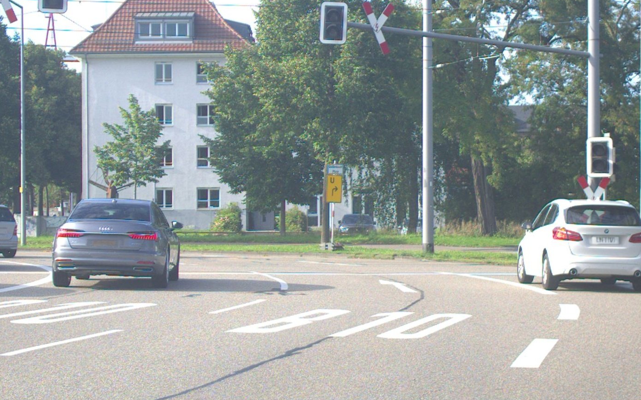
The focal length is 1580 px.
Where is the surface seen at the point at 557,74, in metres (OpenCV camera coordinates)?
(9.98, -5.26, 67.10)

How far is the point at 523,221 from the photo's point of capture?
70312 millimetres

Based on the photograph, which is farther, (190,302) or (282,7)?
(282,7)

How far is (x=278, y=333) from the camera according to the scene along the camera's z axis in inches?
683

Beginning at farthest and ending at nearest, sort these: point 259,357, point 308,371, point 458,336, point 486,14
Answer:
1. point 486,14
2. point 458,336
3. point 259,357
4. point 308,371

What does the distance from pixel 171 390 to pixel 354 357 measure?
3.04m

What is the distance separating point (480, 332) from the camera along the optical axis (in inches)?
709

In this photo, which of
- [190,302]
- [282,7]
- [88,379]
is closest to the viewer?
[88,379]

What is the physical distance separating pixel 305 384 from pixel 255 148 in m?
54.8

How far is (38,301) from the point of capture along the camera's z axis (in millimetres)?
22238

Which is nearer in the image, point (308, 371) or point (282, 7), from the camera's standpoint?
point (308, 371)

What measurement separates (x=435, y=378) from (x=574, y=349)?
3.32 metres

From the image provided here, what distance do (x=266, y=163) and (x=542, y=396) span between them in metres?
54.5

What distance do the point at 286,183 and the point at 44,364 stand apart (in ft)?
172

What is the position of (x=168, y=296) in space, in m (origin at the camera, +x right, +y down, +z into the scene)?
(-2.29, 1.45, 23.84)

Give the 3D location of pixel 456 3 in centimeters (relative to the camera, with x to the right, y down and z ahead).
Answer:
(495, -710, 5798)

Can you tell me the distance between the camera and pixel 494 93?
5647cm

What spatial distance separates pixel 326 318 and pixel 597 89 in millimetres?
51558

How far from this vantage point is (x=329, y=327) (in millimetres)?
18588

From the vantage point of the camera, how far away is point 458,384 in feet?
42.7

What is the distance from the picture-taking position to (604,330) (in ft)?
61.2

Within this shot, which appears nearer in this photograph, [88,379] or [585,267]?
[88,379]

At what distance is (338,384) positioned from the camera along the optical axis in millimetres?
12873
